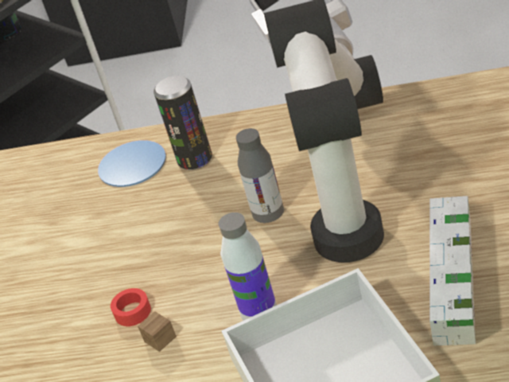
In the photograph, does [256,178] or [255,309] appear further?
[256,178]

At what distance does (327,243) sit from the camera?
123.2 centimetres

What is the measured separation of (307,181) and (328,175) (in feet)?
0.68

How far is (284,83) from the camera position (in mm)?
2875

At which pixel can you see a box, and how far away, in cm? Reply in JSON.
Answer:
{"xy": [451, 272], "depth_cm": 113.8}

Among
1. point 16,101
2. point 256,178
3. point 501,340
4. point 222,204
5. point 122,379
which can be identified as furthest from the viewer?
point 16,101

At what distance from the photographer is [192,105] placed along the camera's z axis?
139.2 cm

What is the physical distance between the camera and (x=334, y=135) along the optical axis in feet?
3.71

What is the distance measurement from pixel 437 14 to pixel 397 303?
6.396ft

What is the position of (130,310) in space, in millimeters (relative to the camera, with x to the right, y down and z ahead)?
(-151, 146, 1235)

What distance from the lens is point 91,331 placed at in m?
1.25

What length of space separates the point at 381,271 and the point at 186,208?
308mm

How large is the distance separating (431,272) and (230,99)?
178.0 centimetres

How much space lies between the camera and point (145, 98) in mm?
2970

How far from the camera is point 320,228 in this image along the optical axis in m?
1.25

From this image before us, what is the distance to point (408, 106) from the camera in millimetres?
1462

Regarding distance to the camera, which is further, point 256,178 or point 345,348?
point 256,178

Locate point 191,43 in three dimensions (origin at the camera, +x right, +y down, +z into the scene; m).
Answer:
(-0.197, -0.460, 3.154)
